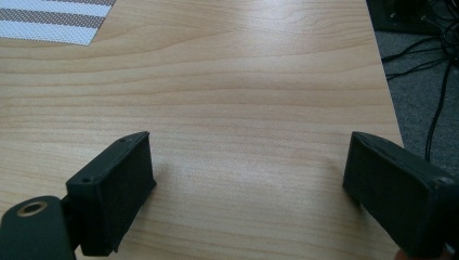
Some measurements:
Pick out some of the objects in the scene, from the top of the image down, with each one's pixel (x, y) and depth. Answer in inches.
striped woven placemat: [77, 22]; 5.9 in
black cable: [431, 64]; 42.5 in
black cable: [443, 90]; 39.7 in

